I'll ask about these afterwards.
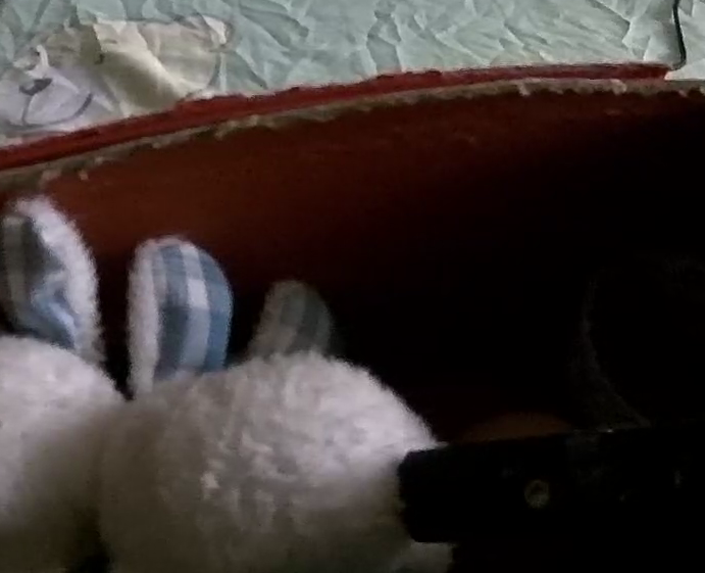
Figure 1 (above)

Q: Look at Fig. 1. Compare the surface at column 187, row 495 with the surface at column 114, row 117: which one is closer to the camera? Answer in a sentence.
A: Pretty sure it's the surface at column 187, row 495.
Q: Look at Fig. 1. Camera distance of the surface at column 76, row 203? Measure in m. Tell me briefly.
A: Close to 0.175 m.
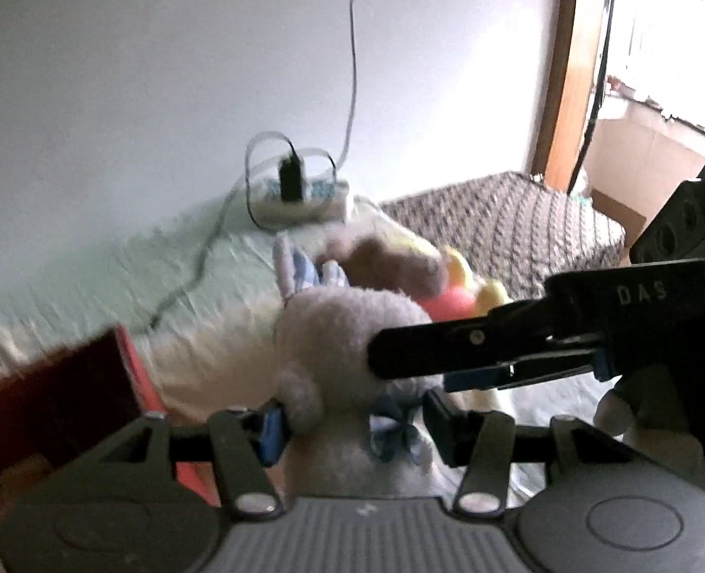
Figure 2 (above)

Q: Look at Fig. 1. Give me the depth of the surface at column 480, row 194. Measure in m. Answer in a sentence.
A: It's about 0.207 m away.
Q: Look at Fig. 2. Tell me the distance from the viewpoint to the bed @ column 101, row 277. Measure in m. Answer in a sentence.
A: It's roughly 0.515 m from the lens.
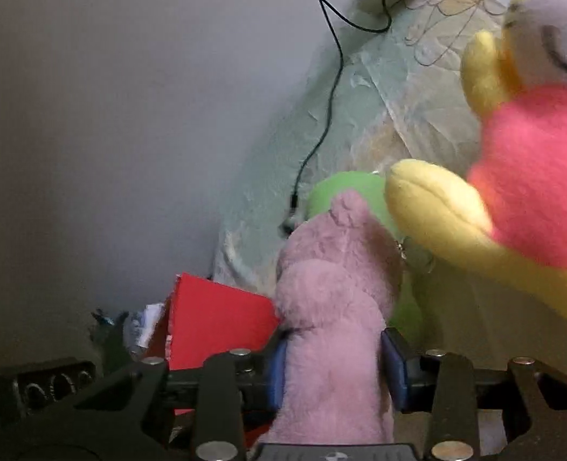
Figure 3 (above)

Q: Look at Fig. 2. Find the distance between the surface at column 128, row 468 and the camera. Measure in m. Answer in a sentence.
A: The camera is 0.062 m from the surface at column 128, row 468.
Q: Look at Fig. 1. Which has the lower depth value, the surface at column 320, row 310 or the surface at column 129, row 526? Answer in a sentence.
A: The surface at column 129, row 526 is closest.
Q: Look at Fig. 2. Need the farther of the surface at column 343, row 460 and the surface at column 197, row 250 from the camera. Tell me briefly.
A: The surface at column 197, row 250.
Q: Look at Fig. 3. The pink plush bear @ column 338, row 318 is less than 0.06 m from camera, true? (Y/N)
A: N
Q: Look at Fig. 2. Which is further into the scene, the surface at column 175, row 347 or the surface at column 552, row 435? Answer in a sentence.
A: The surface at column 175, row 347 sits farther back.
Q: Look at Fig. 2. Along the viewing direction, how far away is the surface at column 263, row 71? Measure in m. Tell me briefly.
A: Maybe 0.595 m.
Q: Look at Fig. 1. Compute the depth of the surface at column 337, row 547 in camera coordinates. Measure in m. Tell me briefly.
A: Looks like 0.124 m.
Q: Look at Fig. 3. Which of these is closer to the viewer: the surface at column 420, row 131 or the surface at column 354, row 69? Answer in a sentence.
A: I'd say the surface at column 420, row 131.
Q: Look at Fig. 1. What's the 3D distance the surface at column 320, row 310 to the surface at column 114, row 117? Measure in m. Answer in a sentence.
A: They're about 0.222 m apart.
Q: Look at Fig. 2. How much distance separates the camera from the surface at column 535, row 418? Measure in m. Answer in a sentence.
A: I'd say 0.337 m.
